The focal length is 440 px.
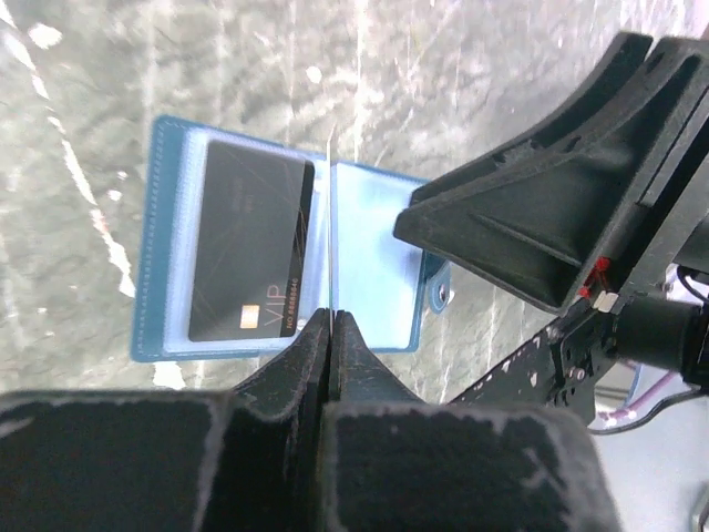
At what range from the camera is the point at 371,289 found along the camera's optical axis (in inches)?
9.51

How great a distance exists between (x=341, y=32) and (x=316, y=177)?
80mm

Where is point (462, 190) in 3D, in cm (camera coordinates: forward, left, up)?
(18.0, -4.5, 3.3)

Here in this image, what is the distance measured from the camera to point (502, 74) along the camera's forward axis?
29.6cm

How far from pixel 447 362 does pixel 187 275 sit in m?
0.185

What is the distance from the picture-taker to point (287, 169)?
7.97 inches

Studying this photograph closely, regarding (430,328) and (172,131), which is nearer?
(172,131)

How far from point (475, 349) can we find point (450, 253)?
142mm

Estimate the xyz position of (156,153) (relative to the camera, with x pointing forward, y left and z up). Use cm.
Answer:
(17.9, 8.2, 4.8)

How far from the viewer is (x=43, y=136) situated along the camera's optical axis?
16.0 cm

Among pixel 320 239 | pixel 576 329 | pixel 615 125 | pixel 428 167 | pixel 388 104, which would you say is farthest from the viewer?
pixel 576 329

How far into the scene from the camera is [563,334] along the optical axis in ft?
1.190

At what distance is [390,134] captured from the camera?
0.248 m

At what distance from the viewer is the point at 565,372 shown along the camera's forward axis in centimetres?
36.7

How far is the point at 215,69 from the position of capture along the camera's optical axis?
19.1 cm

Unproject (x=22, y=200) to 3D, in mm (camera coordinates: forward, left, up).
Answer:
(158, 122, 25)

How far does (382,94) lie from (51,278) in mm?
184

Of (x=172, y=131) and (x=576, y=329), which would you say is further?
(x=576, y=329)

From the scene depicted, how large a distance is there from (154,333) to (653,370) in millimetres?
478

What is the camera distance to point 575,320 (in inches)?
14.75

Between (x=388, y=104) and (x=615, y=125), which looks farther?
(x=388, y=104)

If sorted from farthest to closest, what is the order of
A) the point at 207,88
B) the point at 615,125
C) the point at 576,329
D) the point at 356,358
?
the point at 576,329
the point at 207,88
the point at 615,125
the point at 356,358

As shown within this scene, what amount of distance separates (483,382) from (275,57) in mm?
254
